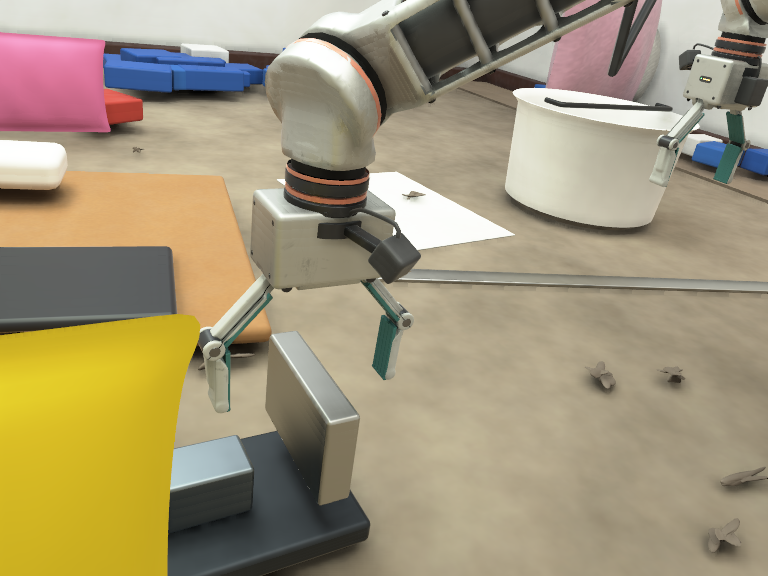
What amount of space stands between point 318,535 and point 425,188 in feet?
3.868

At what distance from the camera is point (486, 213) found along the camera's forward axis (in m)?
1.507

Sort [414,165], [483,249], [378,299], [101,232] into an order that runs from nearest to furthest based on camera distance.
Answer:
[378,299] → [101,232] → [483,249] → [414,165]

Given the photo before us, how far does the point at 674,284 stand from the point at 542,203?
14.89 inches

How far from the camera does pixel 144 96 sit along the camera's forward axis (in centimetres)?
214.3

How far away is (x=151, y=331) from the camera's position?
0.237 meters

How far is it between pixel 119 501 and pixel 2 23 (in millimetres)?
2866

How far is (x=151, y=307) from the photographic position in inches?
31.29

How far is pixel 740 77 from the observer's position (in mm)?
856

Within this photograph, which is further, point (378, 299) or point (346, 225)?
point (378, 299)

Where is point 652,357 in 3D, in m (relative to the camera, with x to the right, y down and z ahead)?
(0.419, 0.108, 0.982)

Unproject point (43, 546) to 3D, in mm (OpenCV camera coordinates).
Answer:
(-129, 98, 238)

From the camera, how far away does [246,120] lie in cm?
202.9

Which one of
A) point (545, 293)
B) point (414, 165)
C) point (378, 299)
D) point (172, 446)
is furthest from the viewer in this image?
point (414, 165)

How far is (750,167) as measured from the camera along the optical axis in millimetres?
2189

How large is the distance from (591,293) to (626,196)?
1.271 feet

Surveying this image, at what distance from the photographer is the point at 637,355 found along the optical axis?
98.1cm

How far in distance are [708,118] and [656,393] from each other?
2032mm

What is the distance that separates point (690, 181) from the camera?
2091 mm

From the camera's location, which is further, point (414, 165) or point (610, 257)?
point (414, 165)

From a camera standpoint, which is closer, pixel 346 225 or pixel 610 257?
pixel 346 225

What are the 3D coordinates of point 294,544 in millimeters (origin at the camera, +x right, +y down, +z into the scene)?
(-76, 217, 532)

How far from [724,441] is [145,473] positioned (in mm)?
778
